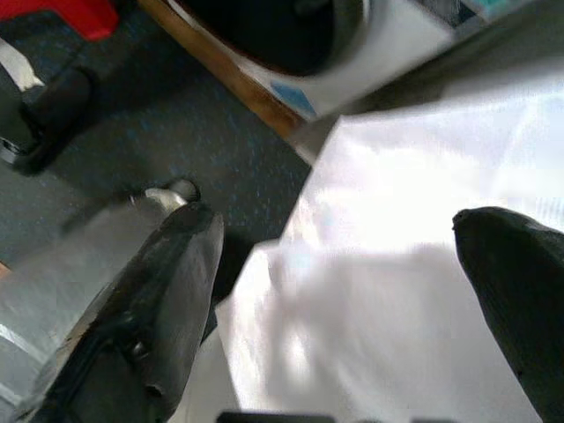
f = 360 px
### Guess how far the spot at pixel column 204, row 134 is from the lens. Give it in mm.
660 mm

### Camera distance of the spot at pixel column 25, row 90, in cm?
61.5 cm

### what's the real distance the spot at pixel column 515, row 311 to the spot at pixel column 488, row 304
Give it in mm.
10 mm

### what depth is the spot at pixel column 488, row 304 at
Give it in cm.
8.9 cm

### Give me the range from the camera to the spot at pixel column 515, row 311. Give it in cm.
7.9 cm

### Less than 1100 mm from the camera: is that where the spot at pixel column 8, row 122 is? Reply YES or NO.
YES

